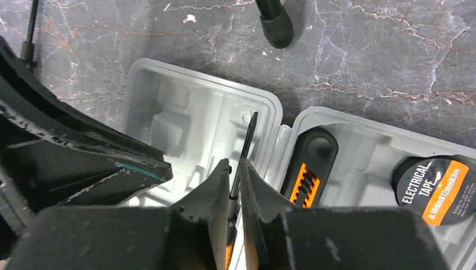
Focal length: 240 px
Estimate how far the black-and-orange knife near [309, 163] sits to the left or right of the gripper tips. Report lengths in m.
0.048 m to the right
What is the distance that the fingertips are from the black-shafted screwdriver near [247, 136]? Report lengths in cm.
3.3 cm
